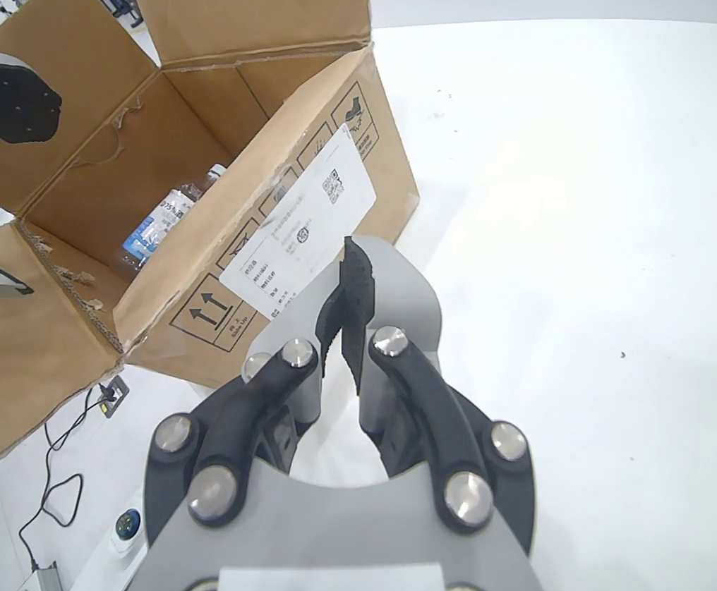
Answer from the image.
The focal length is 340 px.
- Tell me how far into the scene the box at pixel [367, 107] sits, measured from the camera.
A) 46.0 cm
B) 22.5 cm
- B
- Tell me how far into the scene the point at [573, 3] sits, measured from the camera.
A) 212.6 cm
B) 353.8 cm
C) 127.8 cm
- C
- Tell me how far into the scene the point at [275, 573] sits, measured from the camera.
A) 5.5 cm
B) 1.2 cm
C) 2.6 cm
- A
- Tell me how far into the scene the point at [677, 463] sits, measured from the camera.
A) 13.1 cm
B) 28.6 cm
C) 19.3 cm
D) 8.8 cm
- C
